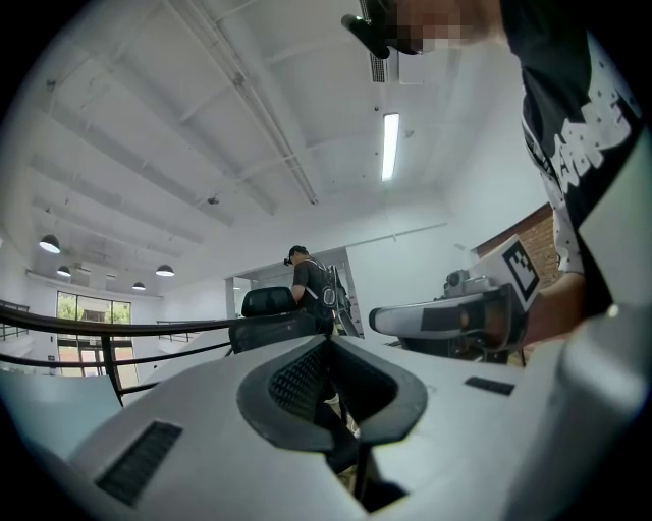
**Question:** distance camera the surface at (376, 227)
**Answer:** Approximately 3.14 m.

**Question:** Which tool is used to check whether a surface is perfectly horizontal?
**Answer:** A spirit level

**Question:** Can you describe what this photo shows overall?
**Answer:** This is a fisheye view of a bright, white-walled room with exposed ceiling beams, seen from just above a pale desk surface. A person in dark clothes and a cap stands near dark chairs, and another person's arm reaches in from the right, near a device with a black-and-white square marker. Dark railings and a tall window are visible on the left.

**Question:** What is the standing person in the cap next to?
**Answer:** The standing person is next to a dark chair.

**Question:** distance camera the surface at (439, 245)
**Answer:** Approximately 2.75 m.

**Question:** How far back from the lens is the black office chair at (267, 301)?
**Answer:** Approximately 0.96 m.

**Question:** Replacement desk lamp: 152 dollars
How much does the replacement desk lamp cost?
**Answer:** 152 dollars

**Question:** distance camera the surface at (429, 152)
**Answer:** Approximately 2.26 m.

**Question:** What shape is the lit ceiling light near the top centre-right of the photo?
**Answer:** A long, thin rectangle

